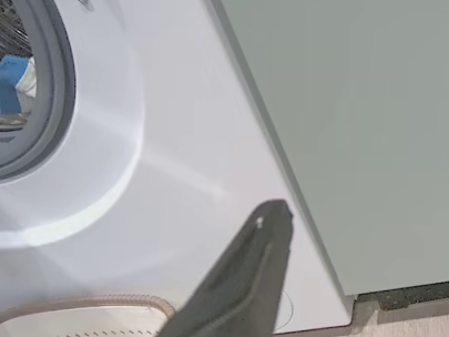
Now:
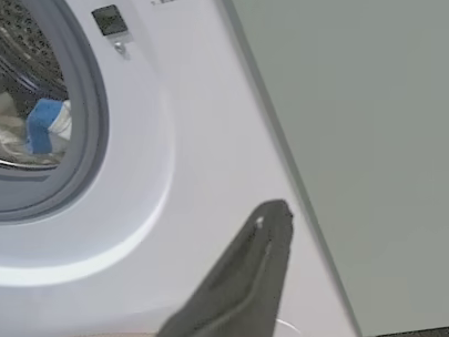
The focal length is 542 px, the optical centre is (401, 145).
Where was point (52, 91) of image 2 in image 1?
[18, 48]
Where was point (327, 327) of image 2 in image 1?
[310, 289]
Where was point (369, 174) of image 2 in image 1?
[347, 129]
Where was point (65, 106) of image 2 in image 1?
[31, 63]
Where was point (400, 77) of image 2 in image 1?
[376, 26]
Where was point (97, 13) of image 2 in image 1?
out of view
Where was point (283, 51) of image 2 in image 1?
out of view
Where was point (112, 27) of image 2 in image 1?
out of view
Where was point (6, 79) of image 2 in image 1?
out of view
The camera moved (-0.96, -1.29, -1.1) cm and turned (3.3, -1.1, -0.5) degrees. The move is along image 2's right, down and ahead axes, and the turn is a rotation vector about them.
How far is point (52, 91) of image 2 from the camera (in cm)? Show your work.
In image 1: (18, 48)
Lens distortion: too large to triangulate
Depth by eye ~ 59.7 cm
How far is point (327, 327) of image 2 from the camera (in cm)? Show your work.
In image 1: (310, 289)
Lens distortion: small
Corrected for the turn = (310, 289) rotated by (-3.3, 1.1, 0.5) degrees = (318, 322)
Shift in x = 318 - 327 = -9 px, too small to triangulate
Depth by eye ~ 60.6 cm
